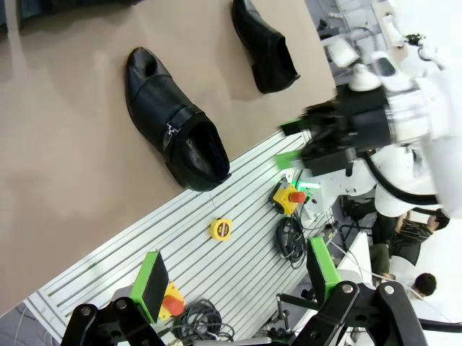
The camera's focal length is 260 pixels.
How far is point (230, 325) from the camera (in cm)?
73.8
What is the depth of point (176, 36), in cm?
46.3
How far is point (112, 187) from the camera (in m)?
0.39
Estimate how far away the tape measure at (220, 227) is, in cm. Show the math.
Actual size ≈ 5.6 cm
Endpoints: (219, 240), (222, 219)
Size in the image = sqrt((222 - 219)^2 + (240 - 219)^2) = 21 px
Distance = focal length * actual size / size in the image = 260 * 5.6 / 21 = 69.3 cm
